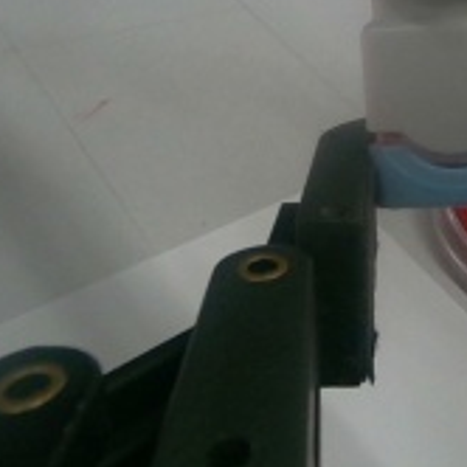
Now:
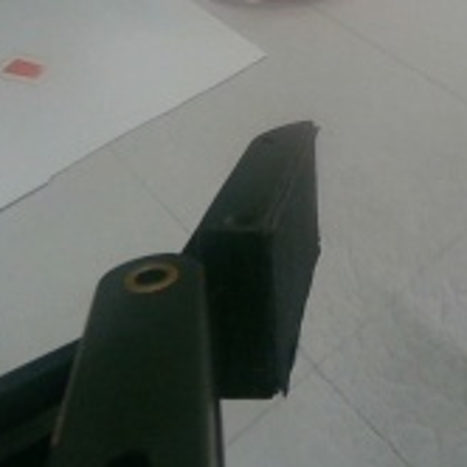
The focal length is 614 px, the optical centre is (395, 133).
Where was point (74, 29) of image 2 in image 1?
hidden
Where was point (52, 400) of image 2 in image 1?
on the gripper
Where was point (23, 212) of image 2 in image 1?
out of view
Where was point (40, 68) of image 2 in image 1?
hidden
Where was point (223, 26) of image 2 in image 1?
out of view
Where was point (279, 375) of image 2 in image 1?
on the gripper
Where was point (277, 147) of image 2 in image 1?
on the gripper
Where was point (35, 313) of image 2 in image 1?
out of view
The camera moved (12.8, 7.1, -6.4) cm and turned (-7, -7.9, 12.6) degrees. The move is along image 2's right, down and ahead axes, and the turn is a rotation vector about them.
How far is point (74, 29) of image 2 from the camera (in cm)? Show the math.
Match in image 1: hidden, so can't triangulate
Estimated depth ~ 22.8 cm
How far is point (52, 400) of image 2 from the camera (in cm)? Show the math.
Match in image 1: it moves with the camera, so can't triangulate
Estimated depth ~ 6.2 cm
